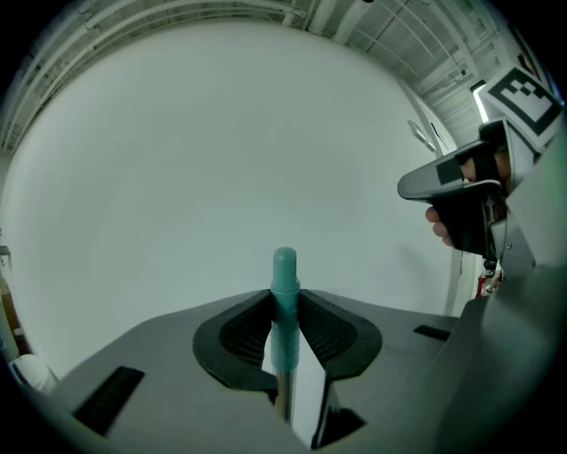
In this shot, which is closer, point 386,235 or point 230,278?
point 230,278

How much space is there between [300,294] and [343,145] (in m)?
0.264

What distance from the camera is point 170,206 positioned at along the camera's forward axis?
14.9cm

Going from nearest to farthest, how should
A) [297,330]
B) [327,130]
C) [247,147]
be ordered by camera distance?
[297,330], [247,147], [327,130]

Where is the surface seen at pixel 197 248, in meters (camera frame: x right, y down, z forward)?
(-0.110, 0.028, 0.154)

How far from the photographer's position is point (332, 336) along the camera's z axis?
65mm

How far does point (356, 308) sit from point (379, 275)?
0.209 m

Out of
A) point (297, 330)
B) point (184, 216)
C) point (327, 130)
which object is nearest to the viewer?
point (297, 330)

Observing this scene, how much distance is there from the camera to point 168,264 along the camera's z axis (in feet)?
0.472

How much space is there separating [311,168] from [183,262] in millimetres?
228

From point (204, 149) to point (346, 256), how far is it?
0.274 m

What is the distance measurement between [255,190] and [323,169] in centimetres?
11.7

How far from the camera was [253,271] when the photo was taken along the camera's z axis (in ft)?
0.549

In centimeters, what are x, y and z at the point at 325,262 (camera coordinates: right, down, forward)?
(6.2, 5.2, 19.1)

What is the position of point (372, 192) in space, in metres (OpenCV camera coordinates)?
(0.172, -0.066, 0.227)

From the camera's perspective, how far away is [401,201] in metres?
0.254

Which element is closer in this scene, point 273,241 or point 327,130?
point 273,241

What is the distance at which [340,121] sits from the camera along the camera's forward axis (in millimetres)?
232

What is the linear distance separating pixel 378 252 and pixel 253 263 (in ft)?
0.736

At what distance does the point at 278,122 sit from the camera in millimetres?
196

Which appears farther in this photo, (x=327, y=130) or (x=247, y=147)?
(x=327, y=130)

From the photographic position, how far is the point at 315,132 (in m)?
0.211

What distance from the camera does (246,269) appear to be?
0.166 m
